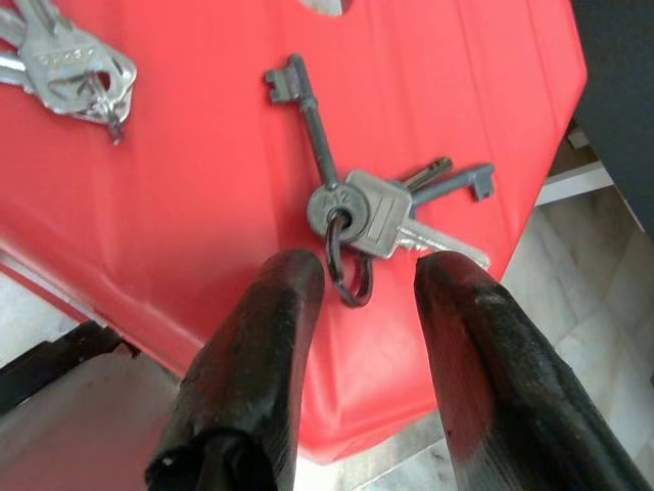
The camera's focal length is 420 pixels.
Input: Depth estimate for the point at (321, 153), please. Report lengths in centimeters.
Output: approximately 12.6 cm
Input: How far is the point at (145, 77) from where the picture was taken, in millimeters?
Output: approximately 111 mm
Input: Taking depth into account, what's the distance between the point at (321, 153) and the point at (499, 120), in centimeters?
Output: approximately 9.7 cm
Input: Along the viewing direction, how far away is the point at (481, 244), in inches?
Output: approximately 6.3 in
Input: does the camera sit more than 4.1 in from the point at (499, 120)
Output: yes
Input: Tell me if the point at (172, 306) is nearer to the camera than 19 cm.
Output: yes
